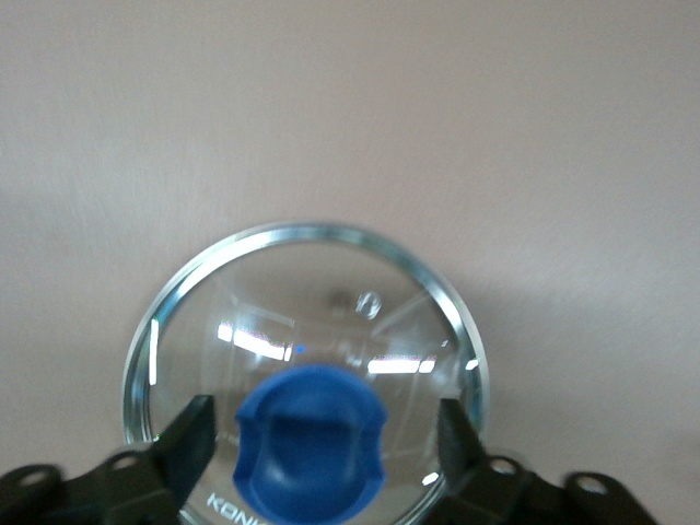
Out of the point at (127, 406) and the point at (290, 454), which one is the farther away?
point at (127, 406)
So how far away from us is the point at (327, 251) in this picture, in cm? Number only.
21.0
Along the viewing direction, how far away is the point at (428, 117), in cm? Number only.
21.5
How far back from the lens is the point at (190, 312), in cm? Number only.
20.2
